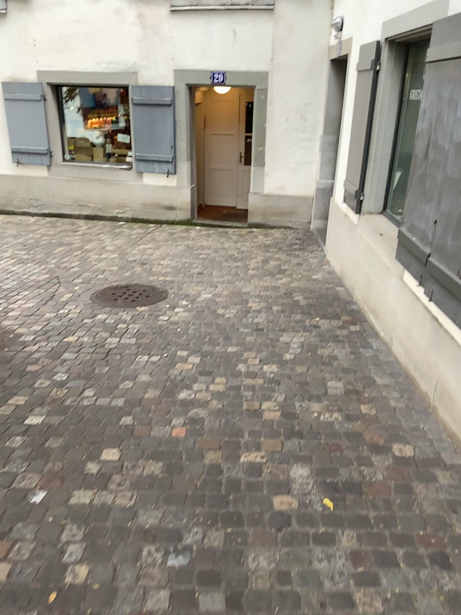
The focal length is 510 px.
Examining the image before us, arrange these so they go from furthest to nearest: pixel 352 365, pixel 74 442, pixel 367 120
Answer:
pixel 367 120 → pixel 352 365 → pixel 74 442

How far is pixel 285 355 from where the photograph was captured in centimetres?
356

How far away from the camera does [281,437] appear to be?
2.62 m

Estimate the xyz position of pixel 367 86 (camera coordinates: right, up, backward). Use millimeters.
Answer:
(1264, 1964, -4684)

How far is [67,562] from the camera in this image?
74.1 inches

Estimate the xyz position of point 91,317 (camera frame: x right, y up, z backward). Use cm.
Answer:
(-116, -14, -430)

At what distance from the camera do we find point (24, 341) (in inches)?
152

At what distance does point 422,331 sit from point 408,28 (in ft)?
6.85

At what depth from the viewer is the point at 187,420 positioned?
9.16ft

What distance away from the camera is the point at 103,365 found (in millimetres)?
3453

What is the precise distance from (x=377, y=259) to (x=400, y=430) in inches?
66.9

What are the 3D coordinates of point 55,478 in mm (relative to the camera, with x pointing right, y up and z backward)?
(-797, -810, -2334)

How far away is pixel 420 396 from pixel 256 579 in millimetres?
1652

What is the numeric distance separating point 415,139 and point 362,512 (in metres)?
2.14

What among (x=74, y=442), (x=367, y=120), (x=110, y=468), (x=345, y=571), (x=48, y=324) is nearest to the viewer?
(x=345, y=571)

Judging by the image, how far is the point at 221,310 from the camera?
4.42 m

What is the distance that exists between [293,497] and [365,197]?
10.7ft

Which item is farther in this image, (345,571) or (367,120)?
(367,120)

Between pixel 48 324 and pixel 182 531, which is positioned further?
pixel 48 324

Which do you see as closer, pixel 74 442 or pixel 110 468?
pixel 110 468

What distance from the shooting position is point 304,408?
2889mm

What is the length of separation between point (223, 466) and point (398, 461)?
2.71 feet

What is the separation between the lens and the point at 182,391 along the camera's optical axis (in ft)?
10.2
